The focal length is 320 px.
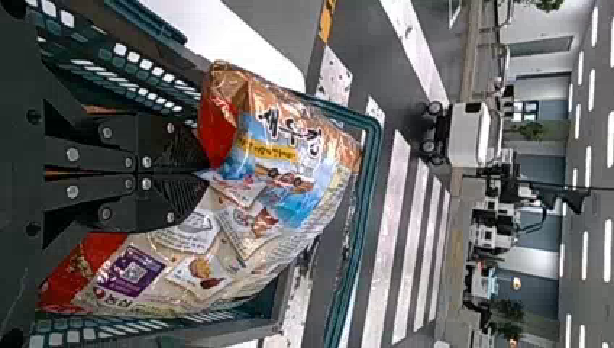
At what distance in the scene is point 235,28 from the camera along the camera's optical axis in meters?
0.417

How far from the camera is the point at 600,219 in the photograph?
6870mm

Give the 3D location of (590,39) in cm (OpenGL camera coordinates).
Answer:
(818.9, 384.4, -903.2)

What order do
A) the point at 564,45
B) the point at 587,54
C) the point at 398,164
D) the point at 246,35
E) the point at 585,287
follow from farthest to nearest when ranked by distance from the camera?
the point at 564,45 > the point at 587,54 > the point at 585,287 > the point at 398,164 > the point at 246,35

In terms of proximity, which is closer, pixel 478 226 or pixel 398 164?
pixel 398 164

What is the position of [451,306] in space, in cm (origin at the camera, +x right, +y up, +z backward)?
(277.8, -259.2, -602.5)

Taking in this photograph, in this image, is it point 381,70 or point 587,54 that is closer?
point 381,70

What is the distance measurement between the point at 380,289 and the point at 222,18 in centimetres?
313.6

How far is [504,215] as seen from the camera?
820.2 cm

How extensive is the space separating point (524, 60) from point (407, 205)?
1199.5 centimetres

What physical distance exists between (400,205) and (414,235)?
79.3 cm

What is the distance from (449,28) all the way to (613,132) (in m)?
4.602

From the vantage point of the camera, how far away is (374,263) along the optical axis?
2.915 metres

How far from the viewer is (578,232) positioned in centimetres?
865.8

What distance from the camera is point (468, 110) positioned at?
376.9 cm

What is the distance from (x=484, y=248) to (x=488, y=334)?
3.243m

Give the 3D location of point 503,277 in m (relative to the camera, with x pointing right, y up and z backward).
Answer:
(6.782, -3.640, -10.777)

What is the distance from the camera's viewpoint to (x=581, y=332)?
25.102 ft

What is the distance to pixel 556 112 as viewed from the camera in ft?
39.047

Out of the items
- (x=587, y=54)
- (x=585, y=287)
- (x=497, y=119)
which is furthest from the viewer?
(x=587, y=54)

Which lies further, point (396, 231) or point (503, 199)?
point (503, 199)

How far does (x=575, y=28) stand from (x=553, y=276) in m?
8.179

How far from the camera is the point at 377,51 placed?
266.6cm
